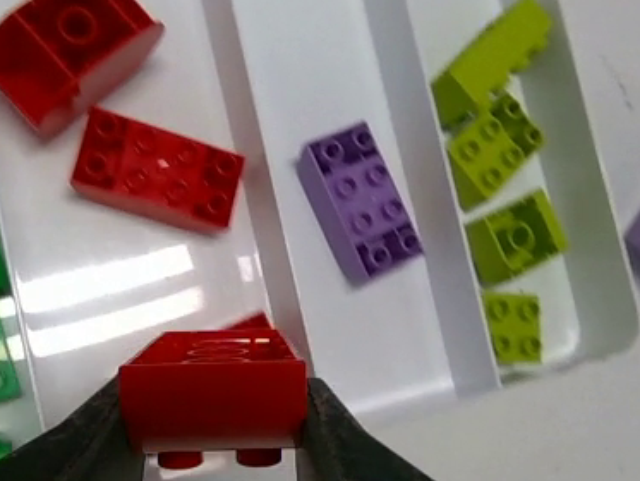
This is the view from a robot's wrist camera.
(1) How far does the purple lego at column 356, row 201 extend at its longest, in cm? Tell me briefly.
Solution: It's about 6.1 cm long.
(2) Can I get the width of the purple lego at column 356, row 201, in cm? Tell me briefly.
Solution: It's about 3.5 cm across.
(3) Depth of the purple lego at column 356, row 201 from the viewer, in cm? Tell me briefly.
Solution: It's 28.5 cm away.
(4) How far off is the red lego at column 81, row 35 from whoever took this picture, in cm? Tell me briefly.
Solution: 23.8 cm from the camera.
